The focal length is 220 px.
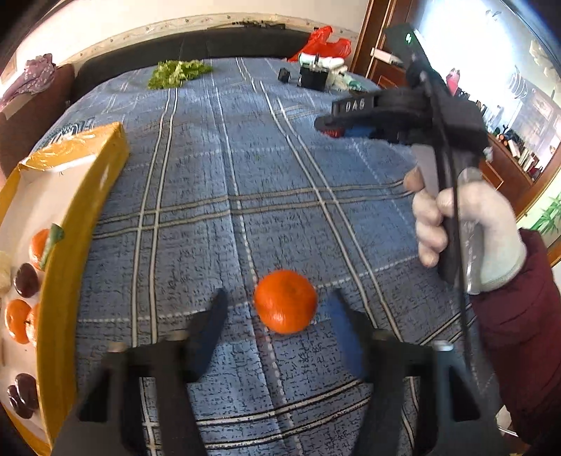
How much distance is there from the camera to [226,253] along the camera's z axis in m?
0.146

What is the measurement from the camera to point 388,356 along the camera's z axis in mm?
63

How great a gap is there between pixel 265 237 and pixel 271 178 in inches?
2.59

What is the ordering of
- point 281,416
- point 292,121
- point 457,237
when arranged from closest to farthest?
point 281,416
point 457,237
point 292,121

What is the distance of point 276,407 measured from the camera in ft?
0.301

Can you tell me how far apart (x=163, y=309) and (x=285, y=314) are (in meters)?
0.077

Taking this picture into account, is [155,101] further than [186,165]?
Yes

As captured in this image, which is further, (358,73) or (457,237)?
(358,73)

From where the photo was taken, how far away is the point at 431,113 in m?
0.095

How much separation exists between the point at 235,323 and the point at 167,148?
199 mm

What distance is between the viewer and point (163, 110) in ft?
0.822

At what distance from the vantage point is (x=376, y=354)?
0.068 m

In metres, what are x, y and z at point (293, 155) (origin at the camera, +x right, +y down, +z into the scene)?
(0.015, -0.085, 0.220)

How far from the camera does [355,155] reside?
24.1 cm

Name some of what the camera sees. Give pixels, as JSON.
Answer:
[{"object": "tray", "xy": [81, 224]}]

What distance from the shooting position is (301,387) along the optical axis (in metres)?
0.101

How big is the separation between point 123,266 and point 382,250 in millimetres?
202

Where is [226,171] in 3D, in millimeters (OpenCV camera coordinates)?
(-50, -61, 193)
